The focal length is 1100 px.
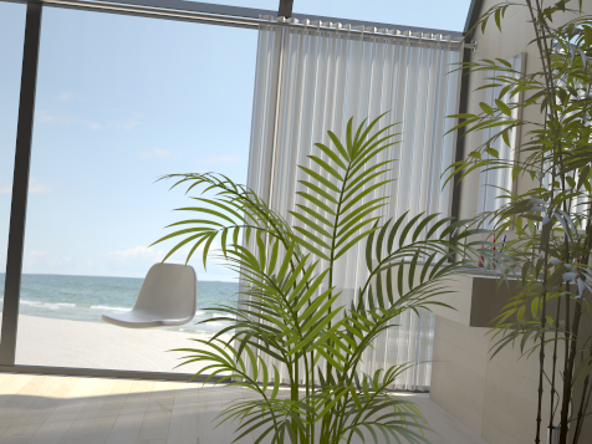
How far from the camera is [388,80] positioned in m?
6.34

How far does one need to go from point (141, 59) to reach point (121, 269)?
3100 millimetres

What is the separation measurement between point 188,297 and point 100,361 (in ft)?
35.6

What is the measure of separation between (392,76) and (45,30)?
35.9 feet

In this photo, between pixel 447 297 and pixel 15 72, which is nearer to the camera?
pixel 447 297

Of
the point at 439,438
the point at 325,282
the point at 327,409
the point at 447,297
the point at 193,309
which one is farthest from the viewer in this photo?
the point at 325,282

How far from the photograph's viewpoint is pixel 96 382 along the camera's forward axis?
609 centimetres

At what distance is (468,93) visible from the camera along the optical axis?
21.2 ft

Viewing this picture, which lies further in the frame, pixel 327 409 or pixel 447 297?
pixel 447 297

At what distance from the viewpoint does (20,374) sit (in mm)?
6202

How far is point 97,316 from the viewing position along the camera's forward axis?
16.4 metres

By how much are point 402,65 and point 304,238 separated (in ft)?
3.78

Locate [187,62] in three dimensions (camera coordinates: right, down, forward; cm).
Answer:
(-159, -236, 1660)

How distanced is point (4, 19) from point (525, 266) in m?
14.5

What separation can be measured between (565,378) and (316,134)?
3.71 meters

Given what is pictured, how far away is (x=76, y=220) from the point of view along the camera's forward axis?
16.4 metres

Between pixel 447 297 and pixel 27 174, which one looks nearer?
pixel 447 297

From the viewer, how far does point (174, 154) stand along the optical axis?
16.6 m

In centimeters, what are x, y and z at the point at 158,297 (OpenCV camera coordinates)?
(-73, 41, 604)

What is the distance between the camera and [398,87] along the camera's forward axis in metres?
6.38

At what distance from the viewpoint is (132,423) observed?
4902 mm

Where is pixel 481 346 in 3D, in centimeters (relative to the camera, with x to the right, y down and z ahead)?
(88, 59, 517)

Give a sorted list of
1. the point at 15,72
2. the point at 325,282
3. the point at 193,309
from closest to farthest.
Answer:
the point at 193,309 < the point at 325,282 < the point at 15,72
